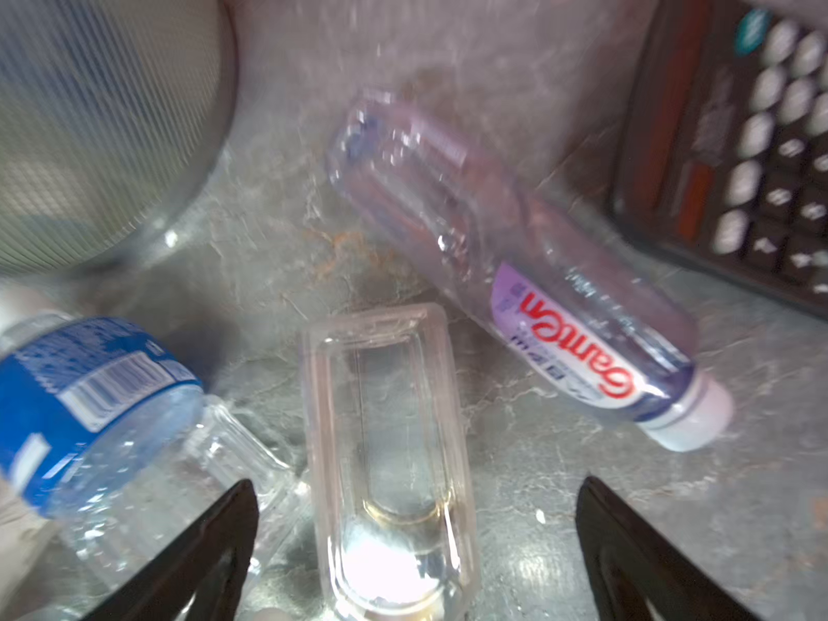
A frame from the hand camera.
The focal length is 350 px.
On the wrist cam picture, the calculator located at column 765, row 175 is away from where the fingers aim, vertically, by 6.5 cm up.
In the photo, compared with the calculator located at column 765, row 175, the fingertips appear lower.
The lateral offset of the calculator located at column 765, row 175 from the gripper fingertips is 15.6 cm to the right.
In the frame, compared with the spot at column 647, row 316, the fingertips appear lower.
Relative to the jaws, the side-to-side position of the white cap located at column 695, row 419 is 10.6 cm to the right.
